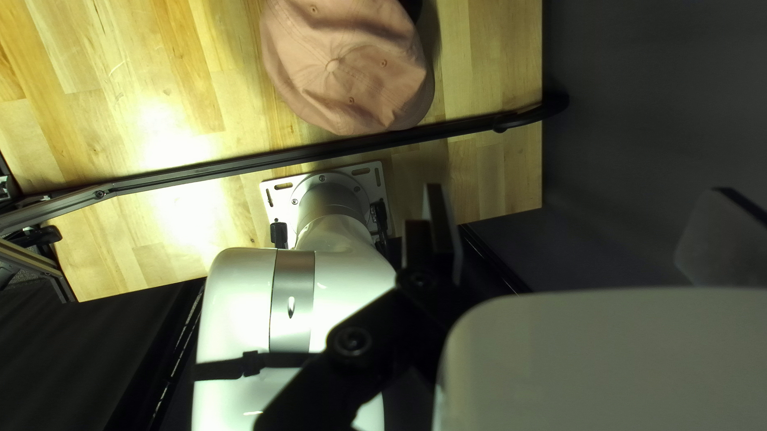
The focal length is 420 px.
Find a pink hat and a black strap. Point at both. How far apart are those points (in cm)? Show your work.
Pink hat: at (342, 51), depth ≈ 44.2 cm
Black strap: at (219, 370), depth ≈ 33.8 cm
Gap across the image ≈ 31.0 cm
Depth gap = 44.2 − 33.8 = 10.4 cm
Total distance = √(gap across the image² + depth gap²) = √(31.0² + 10.4²) = 32.7 cm
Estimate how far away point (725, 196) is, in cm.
12.9
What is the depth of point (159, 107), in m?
0.58
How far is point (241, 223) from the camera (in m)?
0.66
